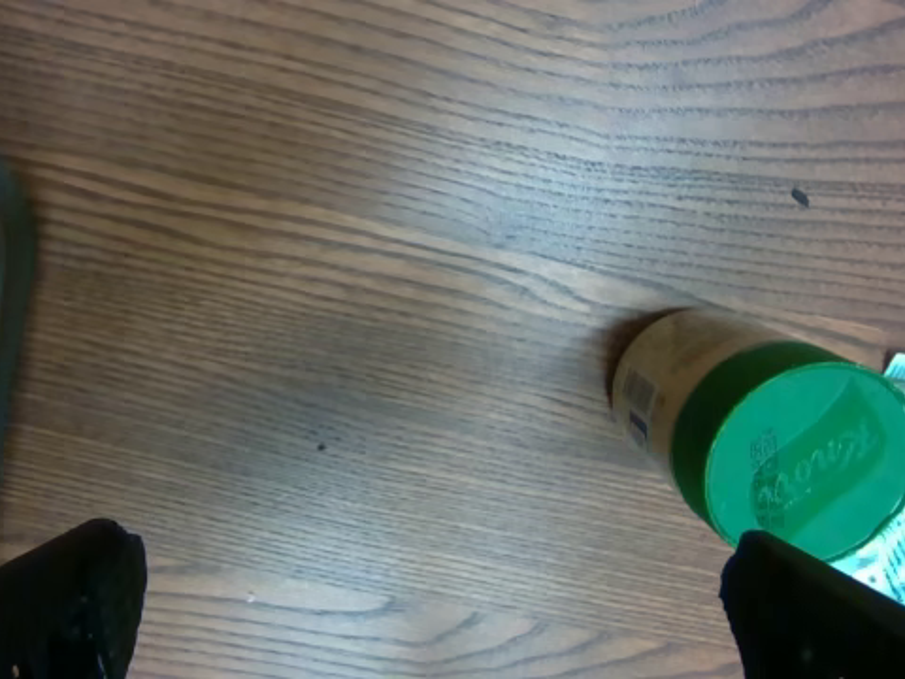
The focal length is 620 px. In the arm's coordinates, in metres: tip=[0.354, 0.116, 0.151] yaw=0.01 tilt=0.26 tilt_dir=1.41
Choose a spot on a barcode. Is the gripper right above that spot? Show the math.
Barcode: pixel (638, 387)
Going straight down, the gripper lands at: (409, 345)
Gap right in the picture ≈ 0.084 m
Gap up in the picture ≈ -0.010 m
Picture right, in the arm's axes = (cos(yaw), sin(yaw)) = (cos(0.01), sin(0.01)) = (1.000, 0.010)
Picture up, in the arm's axes = (-sin(yaw), cos(yaw)) = (-0.010, 1.000)
Move = gap right × picture right + gap up × picture up = 0.084 × (1.000, 0.010) + (-0.010) × (-0.010, 1.000) = (0.084, -0.009) m
New position = tip + move = (0.354, 0.116) + (0.084, -0.009) = (0.438, 0.107) m
Length of the move = √(0.084² + (-0.009)²) = 0.084 m
Lined up (within 0.02 m)? 0.084 ≥ 0.02, so no
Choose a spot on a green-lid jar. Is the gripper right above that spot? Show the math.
Green-lid jar: pixel (775, 425)
Going straight down, the gripper lands at: (409, 345)
Gap right in the picture ≈ 0.104 m
Gap up in the picture ≈ -0.006 m
Picture right, in the arm's axes = (cos(yaw), sin(yaw)) = (cos(0.01), sin(0.01)) = (1.000, 0.010)
Picture up, in the arm's axes = (-sin(yaw), cos(yaw)) = (-0.010, 1.000)
Move = gap right × picture right + gap up × picture up = 0.104 × (1.000, 0.010) + (-0.006) × (-0.010, 1.000) = (0.104, -0.005) m
New position = tip + move = (0.354, 0.116) + (0.104, -0.005) = (0.458, 0.111) m
Length of the move = √(0.104² + (-0.005)²) = 0.104 m
Lined up (within 0.02 m)? 0.104 ≥ 0.02, so no
